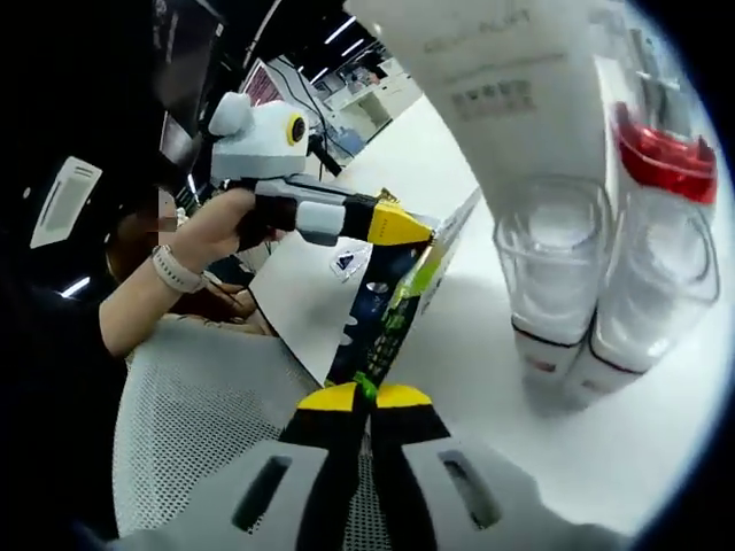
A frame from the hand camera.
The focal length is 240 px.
Operator: From the camera's point of view, which is nearer: the spot at column 365, row 123 or the spot at column 478, row 346?
Robot: The spot at column 478, row 346.
Operator: Between the spot at column 414, row 386 and the spot at column 527, row 375, what's the distance? Answer in inches.
Robot: Approximately 3.1 inches.
Operator: What depth would a depth sensor at the camera report for the spot at column 327, row 206? Answer in inches.
Robot: Approximately 5.9 inches.
Operator: Can you see whether the spot at column 246, row 248 or the spot at column 225, row 145 is farther from the camera?
Robot: The spot at column 246, row 248.
Operator: From the camera, how far is the spot at column 414, row 386? Answer in inches.
Robot: Approximately 6.1 inches.
